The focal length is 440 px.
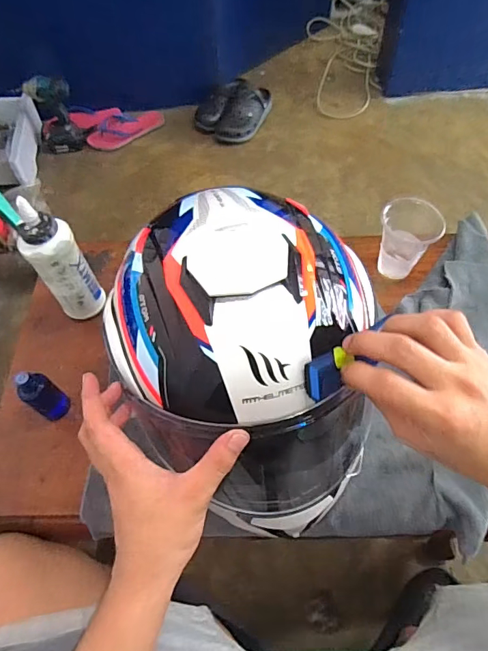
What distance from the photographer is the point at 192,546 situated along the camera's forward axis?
32.4 centimetres

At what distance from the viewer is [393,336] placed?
0.295 metres

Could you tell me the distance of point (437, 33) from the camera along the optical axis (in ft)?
4.698

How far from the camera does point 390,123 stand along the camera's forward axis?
5.065 feet

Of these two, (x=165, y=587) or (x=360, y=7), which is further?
(x=360, y=7)

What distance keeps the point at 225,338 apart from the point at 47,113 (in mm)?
1668

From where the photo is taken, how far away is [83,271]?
0.570m

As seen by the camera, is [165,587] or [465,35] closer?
[165,587]

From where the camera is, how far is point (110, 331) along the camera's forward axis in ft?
1.342

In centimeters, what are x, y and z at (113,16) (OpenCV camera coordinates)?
(-45.1, -107.2, 151.5)

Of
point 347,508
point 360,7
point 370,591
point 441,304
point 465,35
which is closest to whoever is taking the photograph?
point 347,508

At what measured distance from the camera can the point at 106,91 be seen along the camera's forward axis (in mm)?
1641

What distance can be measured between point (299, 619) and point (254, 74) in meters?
1.755

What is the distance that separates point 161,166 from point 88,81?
0.481 meters

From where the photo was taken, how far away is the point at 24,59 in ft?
4.983

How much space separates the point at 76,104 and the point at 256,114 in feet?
2.248

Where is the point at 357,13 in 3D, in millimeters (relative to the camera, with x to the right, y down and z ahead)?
(471, -1296, 1816)

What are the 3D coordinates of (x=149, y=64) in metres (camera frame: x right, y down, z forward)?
(-0.346, -0.961, 1.611)

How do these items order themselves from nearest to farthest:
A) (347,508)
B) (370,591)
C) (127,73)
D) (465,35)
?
1. (347,508)
2. (370,591)
3. (465,35)
4. (127,73)

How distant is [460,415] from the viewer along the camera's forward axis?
0.917ft

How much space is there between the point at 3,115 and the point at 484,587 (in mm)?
1824

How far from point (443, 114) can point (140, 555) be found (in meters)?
1.711

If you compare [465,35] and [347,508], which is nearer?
[347,508]
